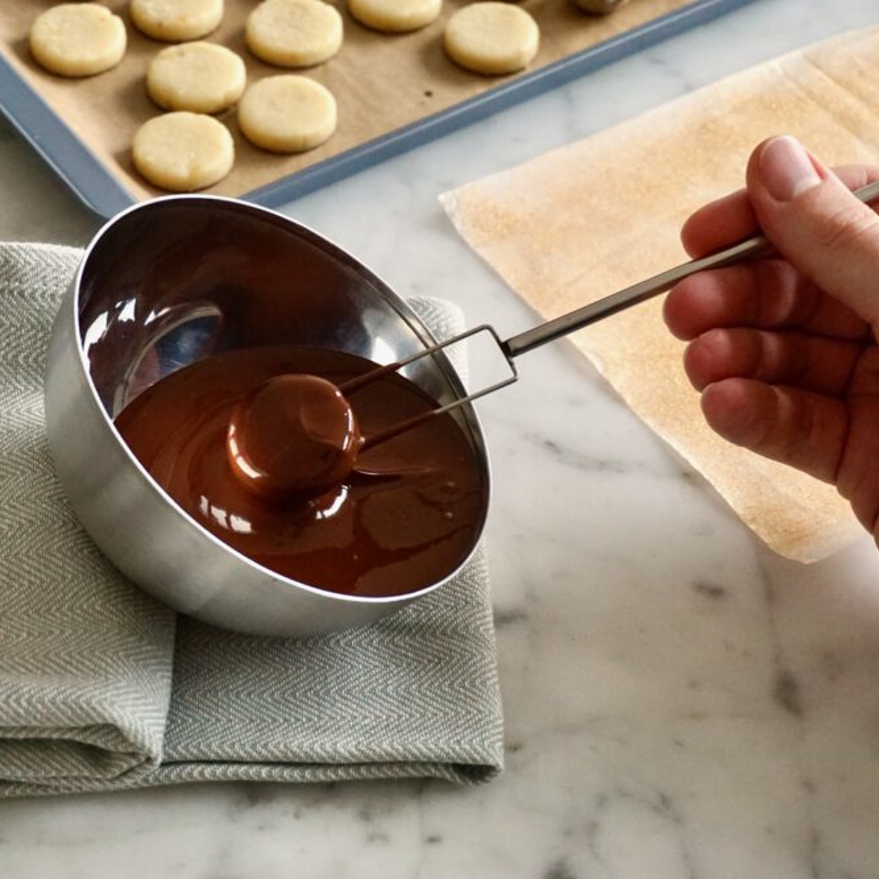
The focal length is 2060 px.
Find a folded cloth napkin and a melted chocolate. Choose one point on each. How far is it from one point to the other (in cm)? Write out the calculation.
Folded cloth napkin: at (46, 614), depth ≈ 53.2 cm
Melted chocolate: at (341, 522), depth ≈ 53.7 cm
Offset across the image ≈ 8.0 cm
Depth offset = 53.7 - 53.2 = 0.5 cm
Straight-line distance = sqrt(offset across the image^2 + depth offset^2) = sqrt(8.0^2 + 0.5^2) = 8.0 cm
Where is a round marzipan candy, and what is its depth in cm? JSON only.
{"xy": [182, 152], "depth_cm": 68.9}
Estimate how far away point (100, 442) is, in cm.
50.3
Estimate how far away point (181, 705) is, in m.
0.54
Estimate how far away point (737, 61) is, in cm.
77.3
